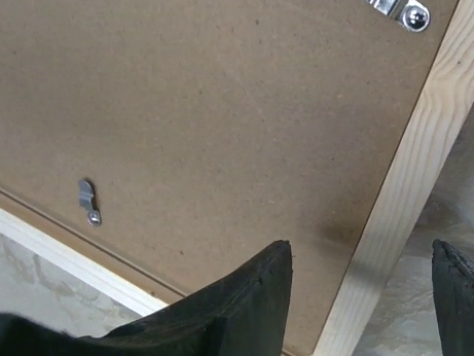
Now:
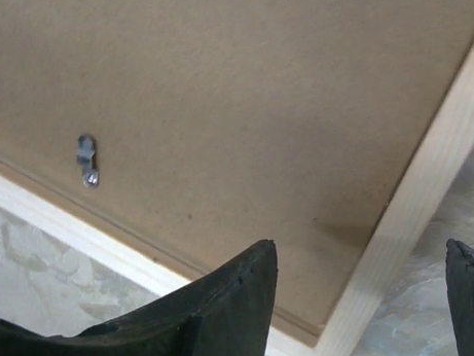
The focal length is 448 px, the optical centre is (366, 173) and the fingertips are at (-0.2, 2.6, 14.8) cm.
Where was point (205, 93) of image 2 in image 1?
[180, 139]
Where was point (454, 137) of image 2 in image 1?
[416, 173]
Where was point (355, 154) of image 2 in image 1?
[323, 193]
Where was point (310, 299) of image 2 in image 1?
[298, 330]
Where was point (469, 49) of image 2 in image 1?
[421, 90]
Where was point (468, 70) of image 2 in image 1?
[420, 112]
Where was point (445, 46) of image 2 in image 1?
[399, 86]
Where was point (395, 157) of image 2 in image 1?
[362, 197]
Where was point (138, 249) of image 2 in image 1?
[137, 284]
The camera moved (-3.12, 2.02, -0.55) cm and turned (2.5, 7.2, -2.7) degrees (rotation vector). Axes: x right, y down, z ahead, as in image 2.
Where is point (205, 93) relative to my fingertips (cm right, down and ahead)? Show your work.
Same point in image 1: (180, 139)
Lens distortion: small
Without the rotation = (180, 139) rotated by (-2.5, -7.2, 2.7) degrees = (112, 146)
Disparity in x = 112 - 205 = -93 px
Pixels from centre = 112 - 366 = -254 px
Depth = (focal length × move right - pixels from centre × move ahead) / disparity = (448 × (-3.12) - (-254) × (-0.55)) / (-93) = (-1397.76 - 139.7) / (-93) = -1537.46 / (-93) = 16.5 cm
Right of the camera = (x - centre x) × depth / focal length = (205 - 366) × 16.5 / 448 = -5.9 cm
Down from the camera = (y - centre y) × depth / focal length = (93 - 173) × 16.5 / 448 = -2.9 cm
Offset = (right, down, depth) - fingertips = (-5.9, -2.9, 16.5) - (-0.2, 2.6, 14.8) = (-5.7, -5.5, 1.7) cm
Between the fingers? no
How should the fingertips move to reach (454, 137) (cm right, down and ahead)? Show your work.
Same point in image 1: (416, 173)
Lens distortion: small
Without the rotation = (416, 173) rotated by (-2.5, -7.2, 2.7) degrees = (359, 194)
Disparity in x = 359 - 454 = -95 px
Pixels from centre = 359 - 366 = -7 px
Depth = (focal length × move right - pixels from centre × move ahead) / disparity = (448 × (-3.12) - (-7) × (-0.55)) / (-95) = (-1397.76 - 3.85) / (-95) = -1401.61 / (-95) = 14.8 cm
Right of the camera = (x - centre x) × depth / focal length = (454 - 366) × 14.8 / 448 = 2.9 cm
Down from the camera = (y - centre y) × depth / focal length = (137 - 173) × 14.8 / 448 = -1.2 cm
Offset = (right, down, depth) - fingertips = (2.9, -1.2, 14.8) - (-0.2, 2.6, 14.8) = (3.1, -3.8, 0.0) cm
Between the fingers? no
